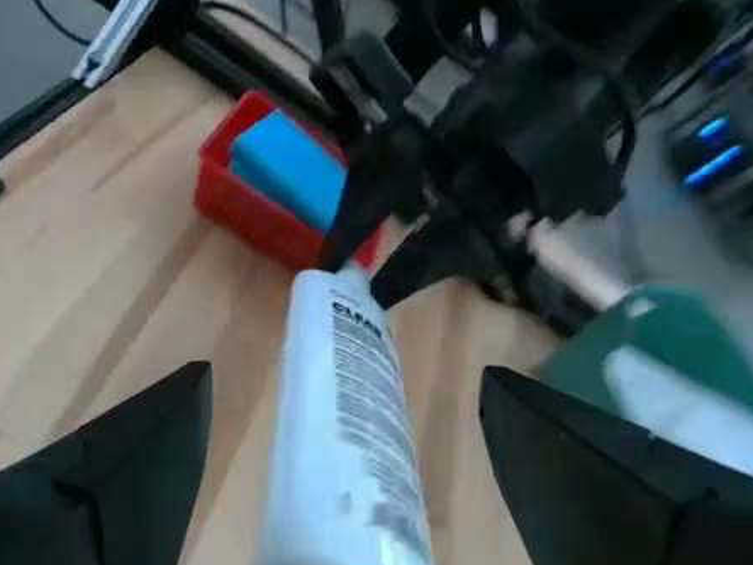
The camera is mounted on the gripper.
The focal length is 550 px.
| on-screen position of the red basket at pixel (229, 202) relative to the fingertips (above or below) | above |
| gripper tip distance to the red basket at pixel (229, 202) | 323 mm |
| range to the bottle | 149 mm |
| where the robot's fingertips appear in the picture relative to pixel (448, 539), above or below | above |
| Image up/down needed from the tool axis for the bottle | down |
